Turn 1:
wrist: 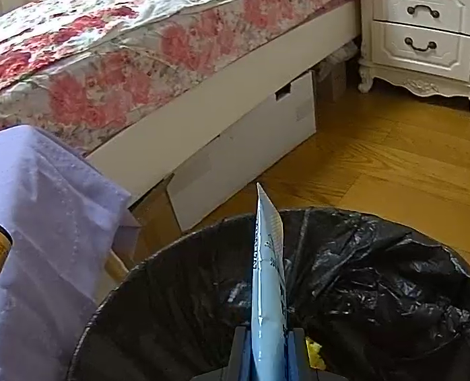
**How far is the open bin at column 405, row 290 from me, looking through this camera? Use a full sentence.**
The camera is separated from the open bin at column 405, row 290 by 25.6 cm.

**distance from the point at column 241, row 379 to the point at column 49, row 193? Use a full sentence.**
Measured in 3D, the distance from the point at column 241, row 379 to the point at column 49, row 193 is 28.3 cm.

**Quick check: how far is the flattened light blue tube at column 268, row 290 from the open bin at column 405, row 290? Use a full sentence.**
The vector from the flattened light blue tube at column 268, row 290 to the open bin at column 405, row 290 has a length of 17.7 cm.

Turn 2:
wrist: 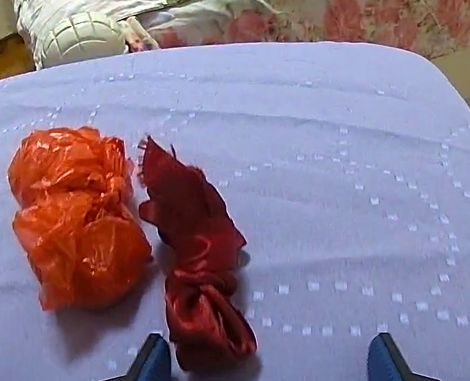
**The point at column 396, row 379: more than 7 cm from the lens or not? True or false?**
True.

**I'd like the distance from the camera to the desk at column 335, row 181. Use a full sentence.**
The distance from the camera to the desk at column 335, row 181 is 17.2 cm.

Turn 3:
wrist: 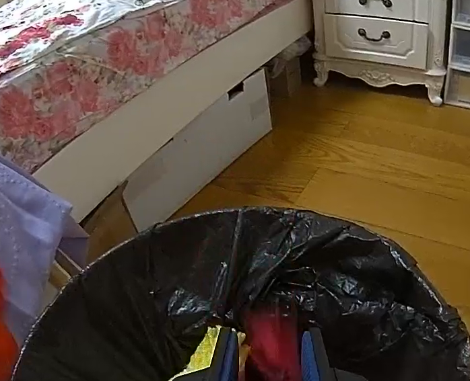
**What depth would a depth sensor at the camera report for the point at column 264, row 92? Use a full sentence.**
The distance between the camera and the point at column 264, row 92 comes out to 137.7 cm.

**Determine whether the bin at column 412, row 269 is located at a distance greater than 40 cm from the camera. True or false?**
False.

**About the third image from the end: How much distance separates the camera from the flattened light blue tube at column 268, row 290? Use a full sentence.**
From the lens, the flattened light blue tube at column 268, row 290 is about 11.8 cm away.

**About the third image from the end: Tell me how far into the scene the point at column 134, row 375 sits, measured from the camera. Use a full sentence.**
The distance between the lens and the point at column 134, row 375 is 25.6 cm.

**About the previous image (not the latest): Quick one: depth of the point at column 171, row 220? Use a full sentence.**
Measured from the camera, the point at column 171, row 220 is 13.1 cm away.

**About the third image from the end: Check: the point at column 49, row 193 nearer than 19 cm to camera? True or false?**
False.

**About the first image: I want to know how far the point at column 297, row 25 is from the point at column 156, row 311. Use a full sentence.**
The 3D distance between the point at column 297, row 25 and the point at column 156, row 311 comes to 113.5 cm.

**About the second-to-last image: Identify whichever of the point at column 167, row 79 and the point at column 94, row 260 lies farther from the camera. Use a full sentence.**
Of the two, the point at column 167, row 79 and the point at column 94, row 260, the farther is the point at column 167, row 79.

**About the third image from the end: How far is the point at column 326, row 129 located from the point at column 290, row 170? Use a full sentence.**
A string stretched from the point at column 326, row 129 to the point at column 290, row 170 would measure 27.5 cm.

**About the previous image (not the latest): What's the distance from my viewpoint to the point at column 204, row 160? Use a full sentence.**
The camera sees the point at column 204, row 160 at a depth of 19.2 cm.

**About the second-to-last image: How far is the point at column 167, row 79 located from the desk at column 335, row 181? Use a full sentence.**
The point at column 167, row 79 and the desk at column 335, row 181 sit about 14.0 cm from each other.

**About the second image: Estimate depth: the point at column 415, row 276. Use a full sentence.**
From where the picture was taken, the point at column 415, row 276 is about 13.3 cm away.

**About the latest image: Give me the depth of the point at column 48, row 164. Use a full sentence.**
The point at column 48, row 164 lies at roughly 74.9 cm from the camera.

